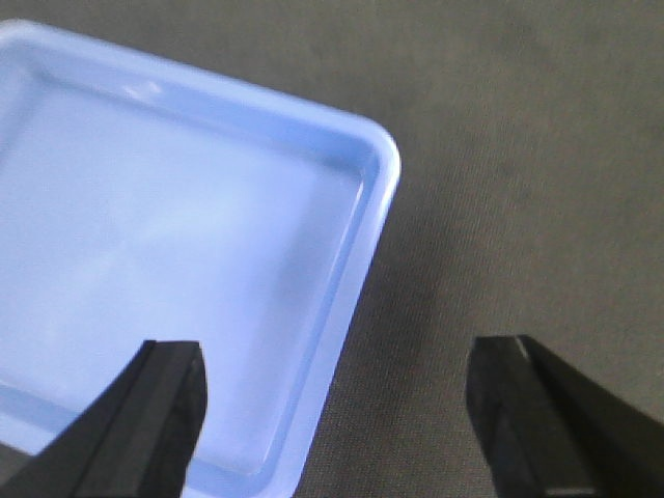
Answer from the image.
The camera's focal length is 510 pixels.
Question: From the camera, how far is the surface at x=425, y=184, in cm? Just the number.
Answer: 37.8

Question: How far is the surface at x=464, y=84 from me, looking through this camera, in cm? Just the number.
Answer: 40.4

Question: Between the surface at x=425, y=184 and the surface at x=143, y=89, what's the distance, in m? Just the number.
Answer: 0.227

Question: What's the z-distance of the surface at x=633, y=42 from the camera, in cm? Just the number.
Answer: 41.1

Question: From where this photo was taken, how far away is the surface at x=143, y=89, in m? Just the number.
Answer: 0.397

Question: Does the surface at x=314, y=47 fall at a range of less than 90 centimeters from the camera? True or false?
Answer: True.

